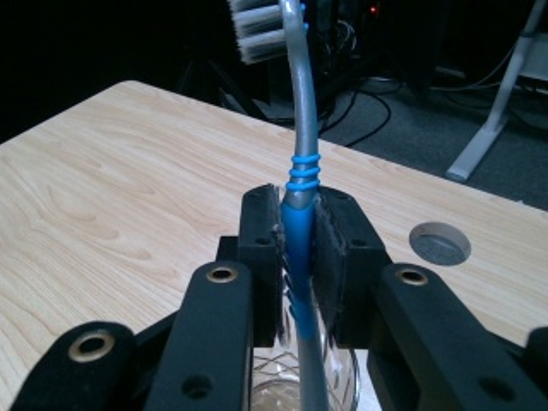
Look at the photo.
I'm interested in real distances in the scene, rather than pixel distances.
Q: distance between the spot at (74, 137) and the spot at (40, 137)? Roughly 2.1 inches.
Estimate how far from the lens the spot at (393, 62) is. The camera is 71.4 inches from the spot at (393, 62).
Need depth of the brush from the camera. About 3.9 inches.
